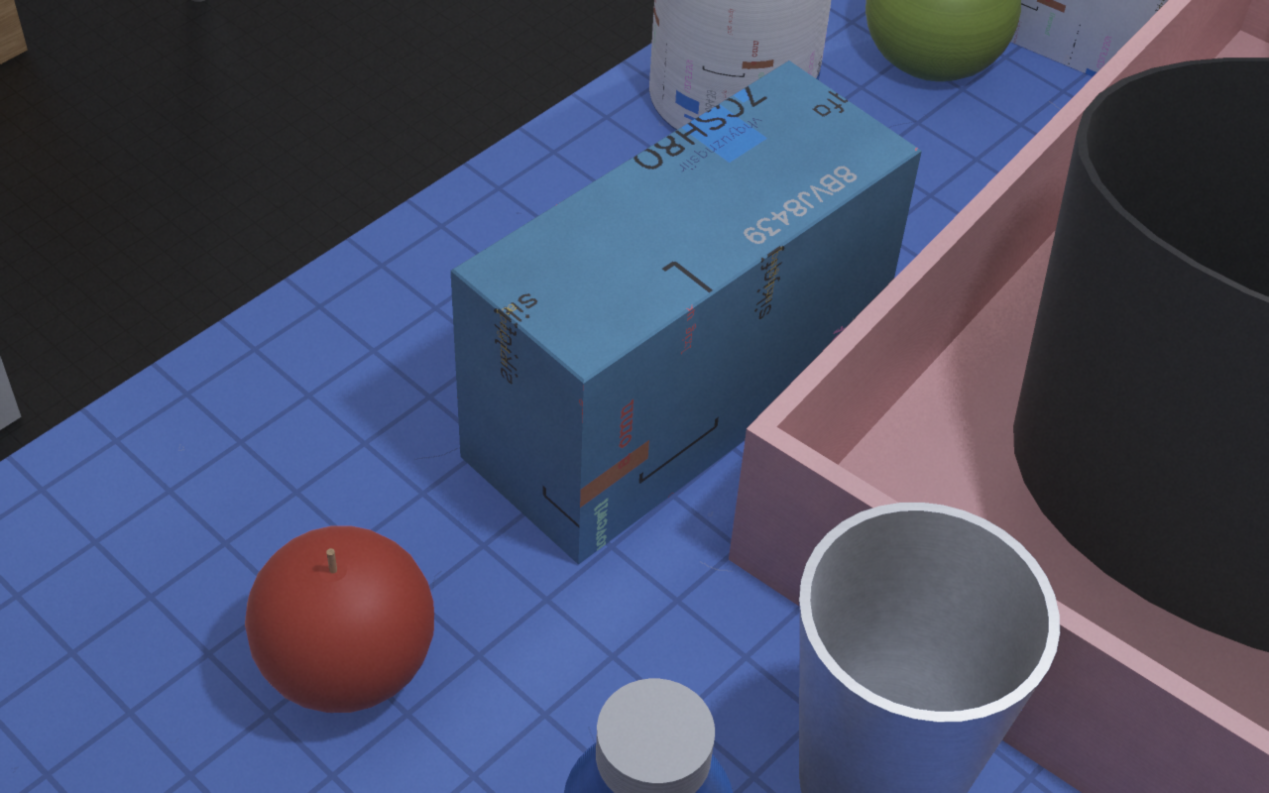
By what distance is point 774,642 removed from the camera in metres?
0.638

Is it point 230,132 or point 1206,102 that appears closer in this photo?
point 1206,102

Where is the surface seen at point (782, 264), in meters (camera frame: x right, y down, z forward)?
(0.051, -0.045, 0.628)

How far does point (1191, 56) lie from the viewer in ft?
2.644

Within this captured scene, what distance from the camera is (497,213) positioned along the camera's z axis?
0.767m

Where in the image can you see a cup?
[918,646]

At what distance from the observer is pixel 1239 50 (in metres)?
0.850

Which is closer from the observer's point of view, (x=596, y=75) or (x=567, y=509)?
(x=567, y=509)

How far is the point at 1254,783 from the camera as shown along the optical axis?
1.787ft

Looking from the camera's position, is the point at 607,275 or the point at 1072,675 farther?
the point at 607,275

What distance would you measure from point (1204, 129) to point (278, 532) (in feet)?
1.193

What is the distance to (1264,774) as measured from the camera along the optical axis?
0.539m

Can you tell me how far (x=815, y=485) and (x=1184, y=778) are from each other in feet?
0.475

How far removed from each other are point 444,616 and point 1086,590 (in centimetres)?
22.7

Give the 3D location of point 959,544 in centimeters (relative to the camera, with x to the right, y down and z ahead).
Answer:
(9.8, 4.5, 55.3)

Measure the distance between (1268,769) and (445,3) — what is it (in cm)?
185.7

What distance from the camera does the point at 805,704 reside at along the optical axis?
550 mm

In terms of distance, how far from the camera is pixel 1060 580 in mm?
656
